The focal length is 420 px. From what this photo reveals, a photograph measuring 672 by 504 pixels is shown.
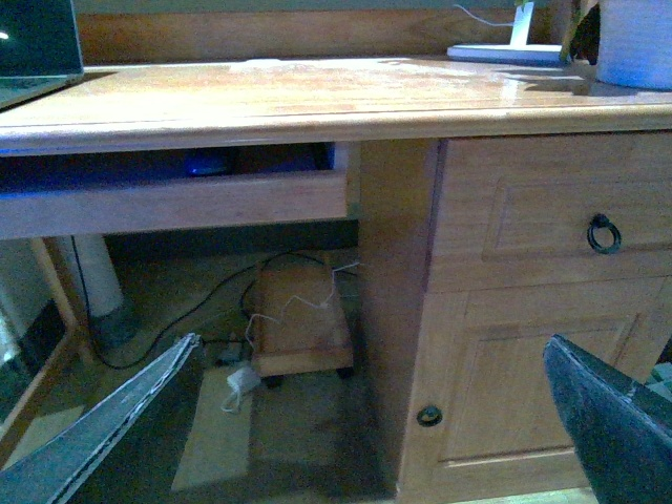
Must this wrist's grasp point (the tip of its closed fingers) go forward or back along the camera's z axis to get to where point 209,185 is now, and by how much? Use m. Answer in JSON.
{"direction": "forward", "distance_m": 0.302}

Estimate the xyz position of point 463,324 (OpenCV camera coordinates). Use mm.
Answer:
(172, 92, 566)

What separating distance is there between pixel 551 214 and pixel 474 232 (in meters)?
0.092

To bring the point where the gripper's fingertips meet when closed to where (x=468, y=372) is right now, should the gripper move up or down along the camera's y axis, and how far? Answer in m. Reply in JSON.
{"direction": "down", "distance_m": 0.148}

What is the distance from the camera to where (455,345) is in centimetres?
58.6

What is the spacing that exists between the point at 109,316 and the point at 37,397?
0.272m

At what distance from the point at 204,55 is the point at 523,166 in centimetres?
71.2

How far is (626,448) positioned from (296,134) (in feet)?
1.186

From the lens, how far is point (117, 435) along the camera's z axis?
68 mm

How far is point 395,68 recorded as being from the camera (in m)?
0.697

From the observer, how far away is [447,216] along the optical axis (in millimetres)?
469

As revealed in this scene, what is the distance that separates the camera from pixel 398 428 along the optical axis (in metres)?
0.728

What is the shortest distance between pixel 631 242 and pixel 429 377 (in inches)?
12.52

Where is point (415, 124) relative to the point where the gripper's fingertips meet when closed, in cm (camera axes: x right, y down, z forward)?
(6.8, -14.9, 29.9)

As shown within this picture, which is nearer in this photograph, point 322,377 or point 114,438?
point 114,438

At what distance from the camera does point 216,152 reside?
41.2cm

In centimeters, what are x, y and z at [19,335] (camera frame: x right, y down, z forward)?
(-81.6, 20.2, 106.7)

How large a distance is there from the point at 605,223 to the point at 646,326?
23.7 cm

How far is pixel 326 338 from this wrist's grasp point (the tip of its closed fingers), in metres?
1.030

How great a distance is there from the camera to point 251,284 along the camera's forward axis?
1504 millimetres

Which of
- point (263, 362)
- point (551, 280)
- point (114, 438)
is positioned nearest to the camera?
point (114, 438)

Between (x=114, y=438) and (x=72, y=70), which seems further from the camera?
(x=72, y=70)

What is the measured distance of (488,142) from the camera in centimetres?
42.5

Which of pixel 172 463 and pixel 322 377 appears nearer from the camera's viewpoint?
pixel 172 463

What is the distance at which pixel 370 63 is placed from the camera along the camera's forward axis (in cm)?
75.9

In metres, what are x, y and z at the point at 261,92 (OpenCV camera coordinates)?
(-0.088, -0.194, 0.494)

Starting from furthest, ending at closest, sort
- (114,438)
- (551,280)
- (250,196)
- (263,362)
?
(263,362) → (551,280) → (250,196) → (114,438)
